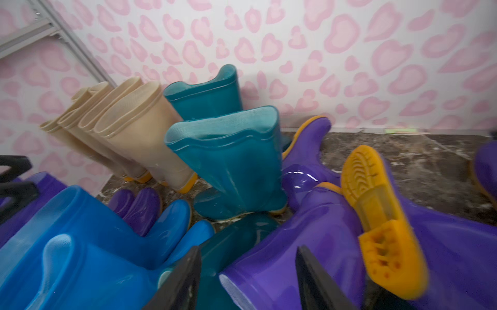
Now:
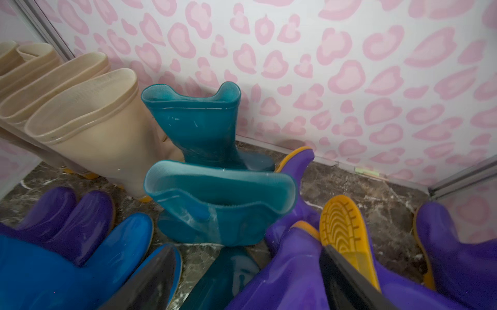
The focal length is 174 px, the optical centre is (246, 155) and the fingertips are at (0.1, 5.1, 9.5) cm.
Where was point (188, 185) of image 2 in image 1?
[195, 135]
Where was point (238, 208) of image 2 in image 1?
[232, 139]
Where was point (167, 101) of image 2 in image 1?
[181, 91]
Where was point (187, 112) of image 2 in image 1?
[198, 97]
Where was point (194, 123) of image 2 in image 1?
[205, 105]
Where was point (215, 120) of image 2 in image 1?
[220, 98]
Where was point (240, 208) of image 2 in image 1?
[234, 138]
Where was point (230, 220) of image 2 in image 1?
[236, 164]
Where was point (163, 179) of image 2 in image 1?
[177, 135]
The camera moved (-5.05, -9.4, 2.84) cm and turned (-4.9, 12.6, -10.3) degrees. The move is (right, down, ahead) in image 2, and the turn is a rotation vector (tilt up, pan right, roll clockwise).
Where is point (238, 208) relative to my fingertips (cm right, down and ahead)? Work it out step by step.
In image 1: (232, 139)
Lens distortion: small
With the camera's turn undone = (232, 139) rotated by (4.9, -12.6, 10.3) degrees = (197, 117)
Shift in y = 117 - 208 = -91 px
Pixels from centre = 117 - 155 = -38 px
Depth = (focal length * move down - pixels from centre * move ahead) / shift = (174 * (-9.4) - (-38) * 2.84) / (-91) = (-1635.6 - (-107.92)) / (-91) = -1527.68 / (-91) = 16.8 cm
Right of the camera ~ -0.8 cm
Down from the camera ~ 4.8 cm
From the fingertips = (right, down, depth) - fingertips = (-0.8, 4.8, 16.8) - (0.1, 5.1, 9.5) = (-0.9, -0.3, 7.3) cm
Is that point where the fingertips would close? no
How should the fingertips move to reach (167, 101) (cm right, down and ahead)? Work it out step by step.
In image 1: (181, 91)
Lens distortion: small
With the camera's turn undone = (181, 91) rotated by (4.9, -12.6, 10.3) degrees = (146, 49)
Shift in y = 49 - 101 = -52 px
Pixels from centre = 49 - 155 = -106 px
Depth = (focal length * move down - pixels from centre * move ahead) / shift = (174 * (-9.4) - (-106) * 2.84) / (-52) = (-1635.6 - (-301.04)) / (-52) = -1334.56 / (-52) = 25.7 cm
Right of the camera ~ -11.7 cm
Down from the camera ~ -7.5 cm
From the fingertips = (right, down, depth) - fingertips = (-11.7, -7.5, 25.7) - (0.1, 5.1, 9.5) = (-11.8, -12.6, 16.2) cm
Is that point where the fingertips would close? no
